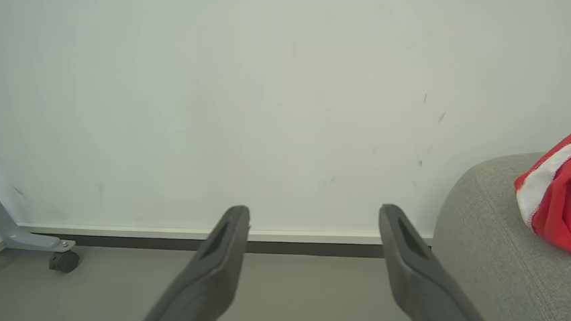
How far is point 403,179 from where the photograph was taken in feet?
2.106

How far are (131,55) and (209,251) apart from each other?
685 mm

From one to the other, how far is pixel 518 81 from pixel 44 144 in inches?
39.48

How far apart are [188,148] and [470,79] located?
1.861 ft

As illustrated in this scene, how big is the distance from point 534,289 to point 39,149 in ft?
3.289

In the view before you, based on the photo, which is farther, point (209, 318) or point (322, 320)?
point (322, 320)

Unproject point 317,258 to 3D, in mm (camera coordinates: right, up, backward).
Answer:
(77, -239, -771)

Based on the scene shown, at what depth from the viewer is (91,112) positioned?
759 millimetres

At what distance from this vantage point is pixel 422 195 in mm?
645

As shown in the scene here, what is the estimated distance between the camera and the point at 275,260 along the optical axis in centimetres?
78.8

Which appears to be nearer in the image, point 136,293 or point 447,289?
point 447,289

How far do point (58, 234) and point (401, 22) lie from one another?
0.994 m

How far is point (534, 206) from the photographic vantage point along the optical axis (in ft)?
0.941

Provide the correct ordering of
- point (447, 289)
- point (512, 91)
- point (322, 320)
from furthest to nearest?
point (322, 320), point (512, 91), point (447, 289)

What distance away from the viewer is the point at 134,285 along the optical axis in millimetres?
779

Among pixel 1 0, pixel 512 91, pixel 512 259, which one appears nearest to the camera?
pixel 512 259

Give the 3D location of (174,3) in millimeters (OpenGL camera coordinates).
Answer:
(-187, 267, -622)

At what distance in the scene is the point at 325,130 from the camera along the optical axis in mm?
644

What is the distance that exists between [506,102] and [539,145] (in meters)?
0.108

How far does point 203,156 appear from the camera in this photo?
2.412ft

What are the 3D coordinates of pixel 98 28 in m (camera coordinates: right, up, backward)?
(-0.343, 0.241, -0.675)

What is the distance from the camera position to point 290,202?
0.732m

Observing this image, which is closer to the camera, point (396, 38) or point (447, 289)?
point (447, 289)
